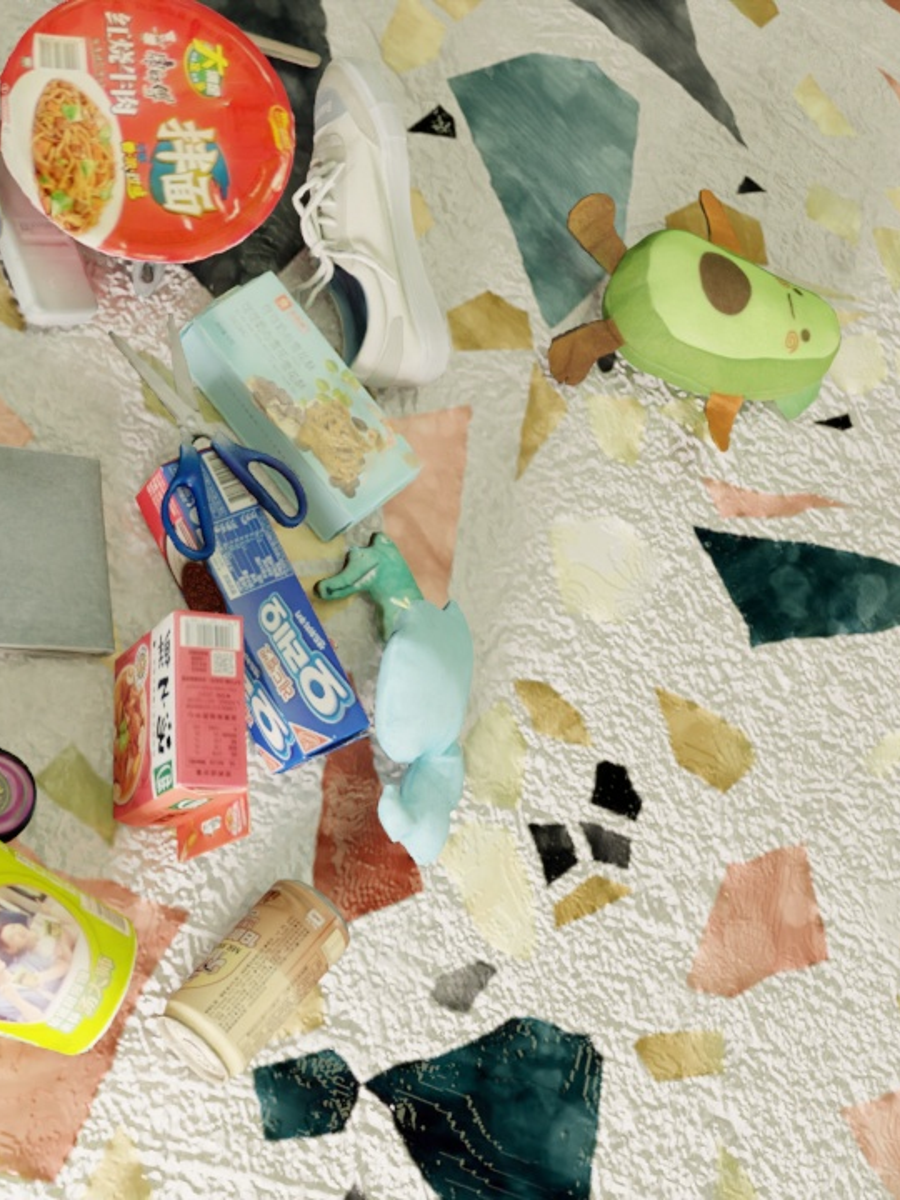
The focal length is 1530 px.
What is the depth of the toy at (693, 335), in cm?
117.4
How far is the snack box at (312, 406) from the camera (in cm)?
102.9
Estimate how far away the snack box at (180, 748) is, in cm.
88.9
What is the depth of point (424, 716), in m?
0.941
